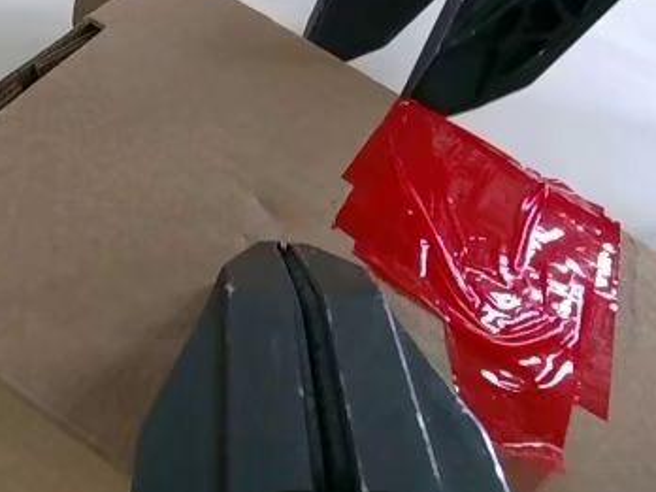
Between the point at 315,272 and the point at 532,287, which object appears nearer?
the point at 315,272

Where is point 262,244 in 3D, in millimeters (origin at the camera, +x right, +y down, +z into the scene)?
(-9, 0, 104)

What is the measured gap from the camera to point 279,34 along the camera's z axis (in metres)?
0.142

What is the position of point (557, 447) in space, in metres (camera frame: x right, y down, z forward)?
(0.031, 0.028, 0.109)

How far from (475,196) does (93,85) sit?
6.9 centimetres

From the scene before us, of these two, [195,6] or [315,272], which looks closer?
[315,272]

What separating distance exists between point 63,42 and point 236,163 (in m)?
0.038

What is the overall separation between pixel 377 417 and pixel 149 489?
2.0 cm

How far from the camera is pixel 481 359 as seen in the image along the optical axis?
4.49 inches

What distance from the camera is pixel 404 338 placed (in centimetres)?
7.3

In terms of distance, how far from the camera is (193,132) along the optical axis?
0.120 meters

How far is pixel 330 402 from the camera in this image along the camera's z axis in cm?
6.6

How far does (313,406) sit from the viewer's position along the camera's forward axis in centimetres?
6.5

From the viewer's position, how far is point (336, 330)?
0.071 m

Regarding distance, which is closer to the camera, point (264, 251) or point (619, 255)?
point (264, 251)

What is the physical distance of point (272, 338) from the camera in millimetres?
70

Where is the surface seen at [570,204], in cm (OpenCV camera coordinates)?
(4.4, -0.8, 14.2)

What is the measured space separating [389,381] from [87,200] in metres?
0.058

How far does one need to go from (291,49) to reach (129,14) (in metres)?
0.031

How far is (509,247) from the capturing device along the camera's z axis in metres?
0.131
